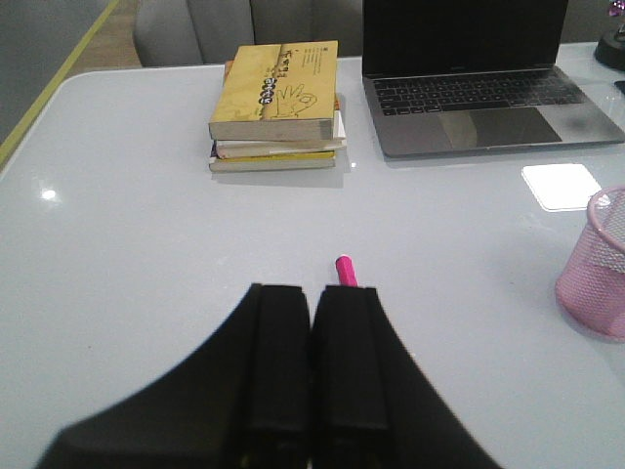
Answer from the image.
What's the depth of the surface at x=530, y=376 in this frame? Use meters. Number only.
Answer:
0.38
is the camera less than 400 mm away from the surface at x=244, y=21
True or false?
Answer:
false
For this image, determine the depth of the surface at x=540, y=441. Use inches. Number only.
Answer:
13
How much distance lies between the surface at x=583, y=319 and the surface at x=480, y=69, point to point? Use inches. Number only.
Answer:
18
